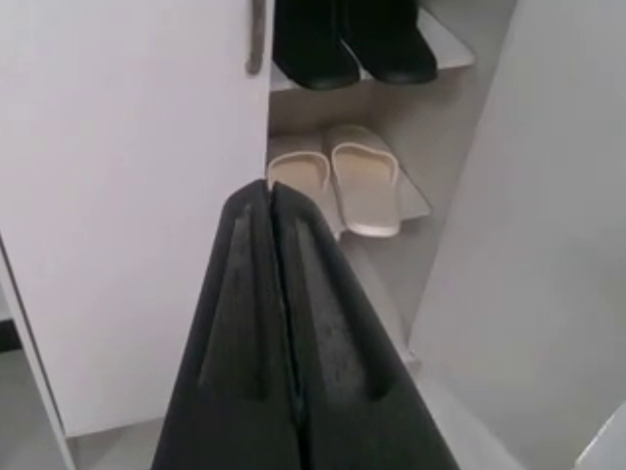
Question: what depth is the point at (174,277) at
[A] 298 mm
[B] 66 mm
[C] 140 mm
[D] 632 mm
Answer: D

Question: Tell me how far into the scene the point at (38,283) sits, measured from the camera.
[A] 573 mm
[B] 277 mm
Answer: A

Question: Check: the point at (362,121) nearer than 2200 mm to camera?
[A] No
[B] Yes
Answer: B

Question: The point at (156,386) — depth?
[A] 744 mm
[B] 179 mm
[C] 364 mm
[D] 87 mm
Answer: A

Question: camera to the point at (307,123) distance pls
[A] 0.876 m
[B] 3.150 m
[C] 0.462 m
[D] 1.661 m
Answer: A

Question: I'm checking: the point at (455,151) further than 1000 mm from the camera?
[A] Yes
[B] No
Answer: B

